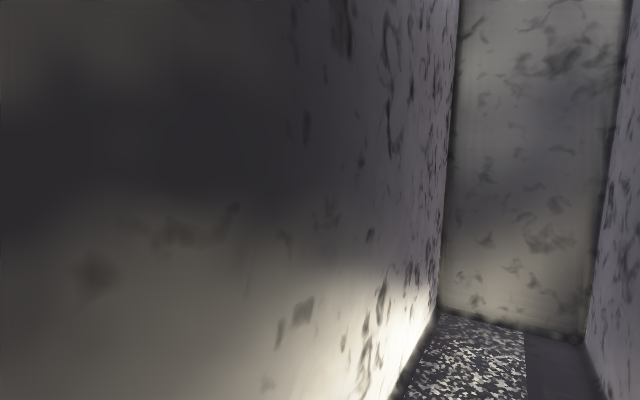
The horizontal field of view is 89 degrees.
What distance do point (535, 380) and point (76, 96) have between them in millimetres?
450

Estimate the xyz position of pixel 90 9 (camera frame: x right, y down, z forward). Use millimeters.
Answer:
(-49, -40, 70)

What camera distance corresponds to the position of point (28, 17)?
61mm

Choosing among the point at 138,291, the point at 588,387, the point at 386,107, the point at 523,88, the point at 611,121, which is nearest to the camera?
the point at 138,291

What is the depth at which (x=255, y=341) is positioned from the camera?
0.128 m

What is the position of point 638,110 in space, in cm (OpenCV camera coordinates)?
(30.2, -8.5, 31.0)

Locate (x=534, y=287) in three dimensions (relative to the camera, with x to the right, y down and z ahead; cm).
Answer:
(28.9, 11.8, 44.1)

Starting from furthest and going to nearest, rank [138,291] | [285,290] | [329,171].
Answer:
[329,171]
[285,290]
[138,291]

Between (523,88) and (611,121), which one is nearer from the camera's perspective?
(611,121)

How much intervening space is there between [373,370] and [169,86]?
255mm

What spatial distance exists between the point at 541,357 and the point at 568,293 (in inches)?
3.70

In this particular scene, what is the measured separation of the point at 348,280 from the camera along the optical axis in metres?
0.202

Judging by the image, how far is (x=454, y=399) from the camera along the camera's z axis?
0.318m

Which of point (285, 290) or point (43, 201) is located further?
point (285, 290)

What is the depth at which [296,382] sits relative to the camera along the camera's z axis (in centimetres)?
15.8

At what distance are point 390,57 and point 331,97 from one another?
0.095m

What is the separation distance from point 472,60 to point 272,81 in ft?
1.390

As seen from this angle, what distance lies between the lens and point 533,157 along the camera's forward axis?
42.6cm

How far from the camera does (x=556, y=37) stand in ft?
1.316

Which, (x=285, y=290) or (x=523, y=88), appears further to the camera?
(x=523, y=88)

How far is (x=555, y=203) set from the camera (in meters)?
0.419

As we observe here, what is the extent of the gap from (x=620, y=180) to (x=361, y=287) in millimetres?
318

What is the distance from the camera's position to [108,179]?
76 millimetres
